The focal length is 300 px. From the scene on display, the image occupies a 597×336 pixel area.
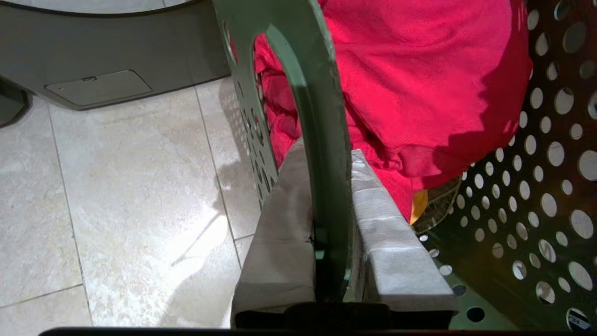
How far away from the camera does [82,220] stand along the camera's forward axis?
0.701m

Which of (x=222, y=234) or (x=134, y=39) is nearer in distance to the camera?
(x=134, y=39)

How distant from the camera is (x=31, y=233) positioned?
68.5 centimetres

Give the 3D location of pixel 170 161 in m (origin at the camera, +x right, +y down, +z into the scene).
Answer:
(-0.314, -0.020, 0.742)

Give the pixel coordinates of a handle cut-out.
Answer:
[280, 94]

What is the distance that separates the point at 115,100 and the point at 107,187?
8.23 inches

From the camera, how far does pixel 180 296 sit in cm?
71.6

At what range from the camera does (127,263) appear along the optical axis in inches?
27.51

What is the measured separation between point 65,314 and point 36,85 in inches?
19.44

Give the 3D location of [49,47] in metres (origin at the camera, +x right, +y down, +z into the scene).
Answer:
(-0.402, -0.197, 0.487)

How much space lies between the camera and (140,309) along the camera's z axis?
697 mm

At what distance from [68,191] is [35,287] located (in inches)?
8.67

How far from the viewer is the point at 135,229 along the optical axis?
711 millimetres

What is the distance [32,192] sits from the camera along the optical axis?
697 mm

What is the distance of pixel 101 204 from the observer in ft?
2.330

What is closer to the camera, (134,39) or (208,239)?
(134,39)

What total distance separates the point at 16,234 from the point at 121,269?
24.6 cm
